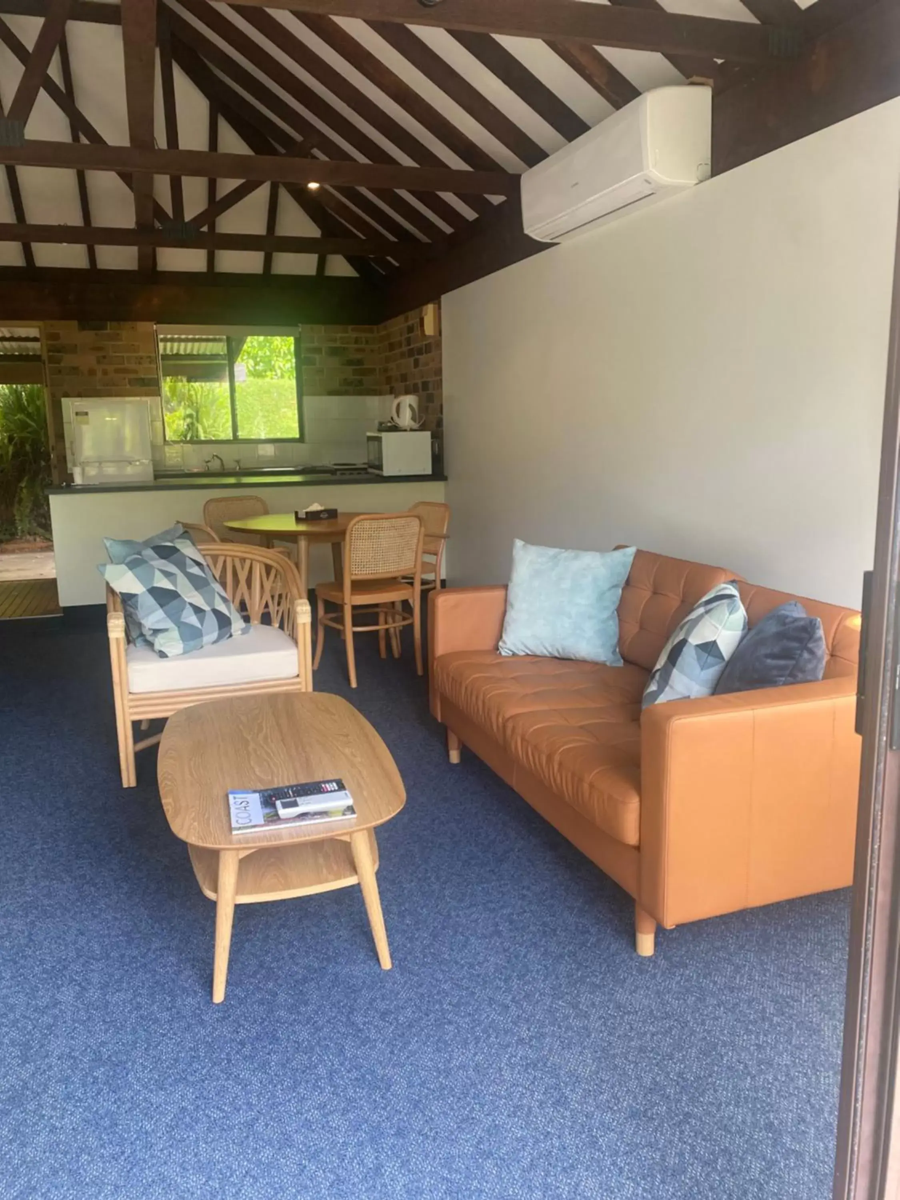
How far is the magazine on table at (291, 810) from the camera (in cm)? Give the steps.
Opposite edges: (229, 814), (353, 799)
Actual size ~ 29.0 cm
Size in the image = sqrt((353 - 229)**2 + (814 - 799)**2) = 125 px
Focal length ~ 900 px
Depth = focal length * actual size / size in the image = 900 * 29.0 / 125 = 208.8 cm
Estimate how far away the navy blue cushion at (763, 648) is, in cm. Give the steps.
Opposite edges: (724, 667), (825, 667)
Actual size ~ 25.5 cm
Size in the image = 825 - 724 = 101 px
Depth = focal length * actual size / size in the image = 900 * 25.5 / 101 = 227.2 cm
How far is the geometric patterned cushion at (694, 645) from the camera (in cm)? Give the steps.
Opposite edges: (734, 582), (668, 701)
Actual size ~ 37.6 cm
Size in the image = sqrt((734 - 668)**2 + (701 - 582)**2) = 136 px
Depth = focal length * actual size / size in the image = 900 * 37.6 / 136 = 248.8 cm
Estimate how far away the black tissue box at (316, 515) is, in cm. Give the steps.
Opposite edges: (295, 517), (338, 512)
Actual size ~ 25.2 cm
Size in the image = sqrt((338 - 295)**2 + (517 - 512)**2) = 43 px
Depth = focal length * actual size / size in the image = 900 * 25.2 / 43 = 527.4 cm
